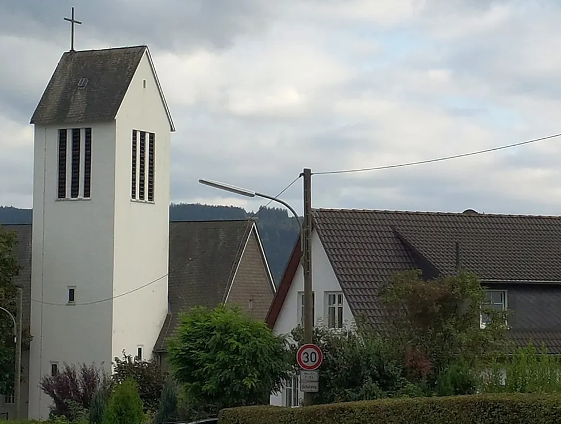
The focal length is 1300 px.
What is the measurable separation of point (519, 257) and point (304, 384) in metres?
18.1

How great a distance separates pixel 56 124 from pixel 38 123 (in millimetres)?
1093

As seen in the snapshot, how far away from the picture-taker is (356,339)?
3423cm

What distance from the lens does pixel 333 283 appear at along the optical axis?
43.2m

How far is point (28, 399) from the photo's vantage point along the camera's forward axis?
7099 cm

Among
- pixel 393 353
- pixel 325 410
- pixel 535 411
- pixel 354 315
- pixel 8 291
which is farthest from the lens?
pixel 8 291

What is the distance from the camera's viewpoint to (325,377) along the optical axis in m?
33.8

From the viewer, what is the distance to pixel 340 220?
44.3 m

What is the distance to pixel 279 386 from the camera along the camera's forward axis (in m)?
37.3

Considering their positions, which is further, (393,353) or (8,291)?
(8,291)

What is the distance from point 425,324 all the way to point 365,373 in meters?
3.08

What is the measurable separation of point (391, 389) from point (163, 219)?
38.2 metres

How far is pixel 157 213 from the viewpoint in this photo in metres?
70.2

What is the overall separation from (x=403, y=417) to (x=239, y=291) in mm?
50253

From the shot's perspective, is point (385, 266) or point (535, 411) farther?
point (385, 266)

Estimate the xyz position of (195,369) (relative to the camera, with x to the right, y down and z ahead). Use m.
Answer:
(-2.41, 4.45, 36.94)

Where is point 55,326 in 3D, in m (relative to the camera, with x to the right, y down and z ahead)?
(-11.83, 6.00, 68.79)

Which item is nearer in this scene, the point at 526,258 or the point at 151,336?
the point at 526,258

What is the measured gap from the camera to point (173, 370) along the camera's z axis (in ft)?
124

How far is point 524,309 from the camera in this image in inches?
1758

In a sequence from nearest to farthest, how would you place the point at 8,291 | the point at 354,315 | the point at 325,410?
1. the point at 325,410
2. the point at 354,315
3. the point at 8,291

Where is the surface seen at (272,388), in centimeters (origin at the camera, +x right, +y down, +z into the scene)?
(-22, 501, 3714)

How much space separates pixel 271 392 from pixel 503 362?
6825 millimetres
